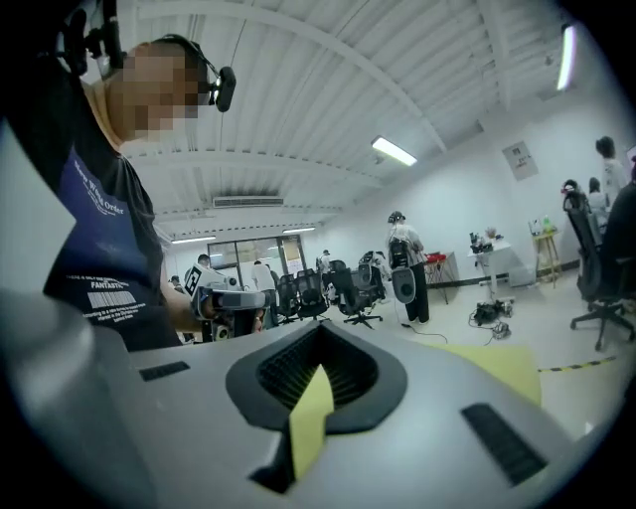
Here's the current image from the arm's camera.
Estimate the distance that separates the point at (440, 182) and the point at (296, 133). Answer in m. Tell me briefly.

Roughly 2.9 m in a straight line.

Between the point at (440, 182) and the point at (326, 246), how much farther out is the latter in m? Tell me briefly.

My estimate is 3.6 m.

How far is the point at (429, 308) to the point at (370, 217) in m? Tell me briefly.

Estimated: 2.9 m.

